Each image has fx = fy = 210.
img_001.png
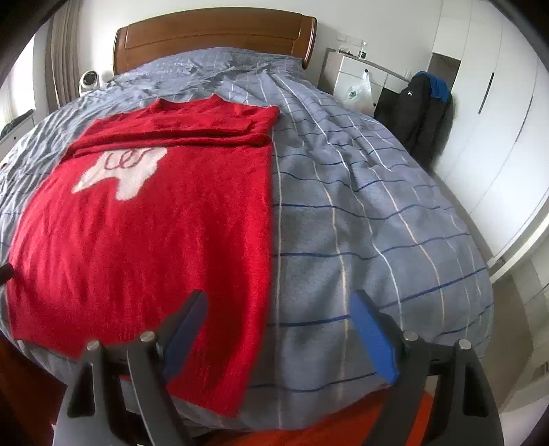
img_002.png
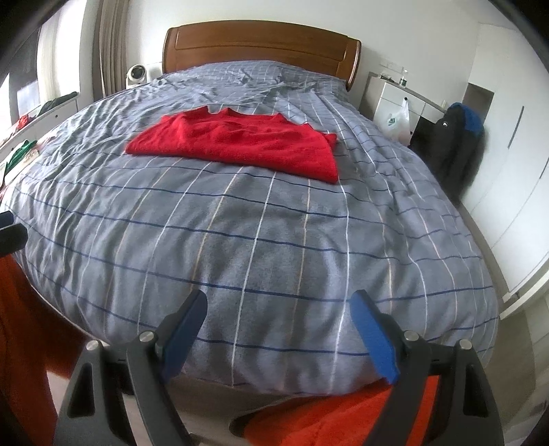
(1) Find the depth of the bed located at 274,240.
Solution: I'd estimate 21 centimetres.
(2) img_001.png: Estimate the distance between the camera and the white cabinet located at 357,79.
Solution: That's 120 centimetres.
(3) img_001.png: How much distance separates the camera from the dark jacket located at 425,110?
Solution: Roughly 119 centimetres.
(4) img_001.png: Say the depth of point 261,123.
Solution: Somewhere near 29 centimetres.
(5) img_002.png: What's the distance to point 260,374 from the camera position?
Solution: Somewhere near 16 centimetres.
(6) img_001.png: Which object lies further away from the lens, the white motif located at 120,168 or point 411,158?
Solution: Point 411,158 is more distant.
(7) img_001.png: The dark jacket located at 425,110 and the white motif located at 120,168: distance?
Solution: 198 centimetres
